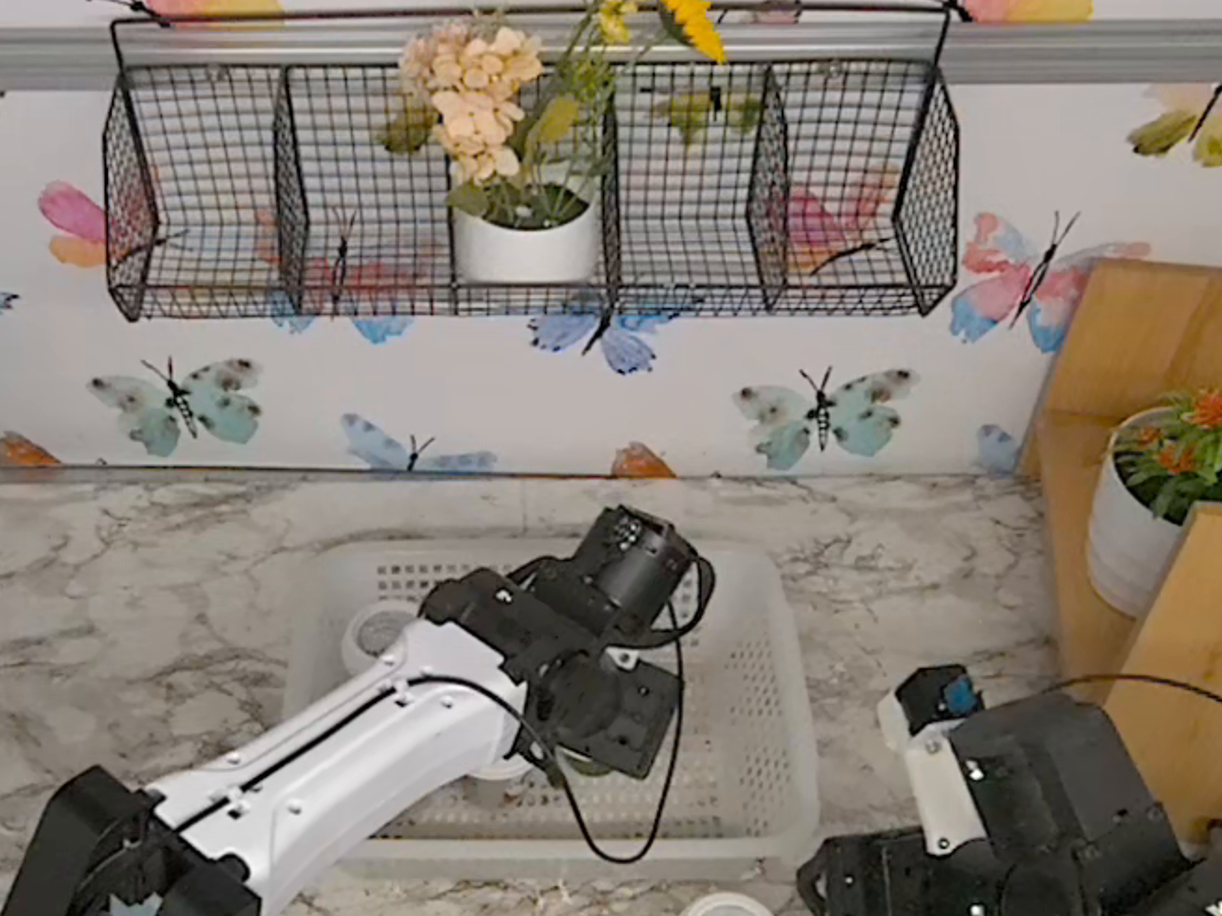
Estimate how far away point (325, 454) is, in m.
1.254
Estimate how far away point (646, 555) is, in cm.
72.0
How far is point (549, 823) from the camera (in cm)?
101.6
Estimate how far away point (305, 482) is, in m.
1.255
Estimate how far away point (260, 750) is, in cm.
56.6
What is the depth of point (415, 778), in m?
0.605
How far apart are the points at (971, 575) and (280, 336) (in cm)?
60.4
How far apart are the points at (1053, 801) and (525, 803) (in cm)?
47.6
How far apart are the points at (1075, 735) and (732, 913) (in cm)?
34.1
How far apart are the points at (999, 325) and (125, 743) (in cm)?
76.5
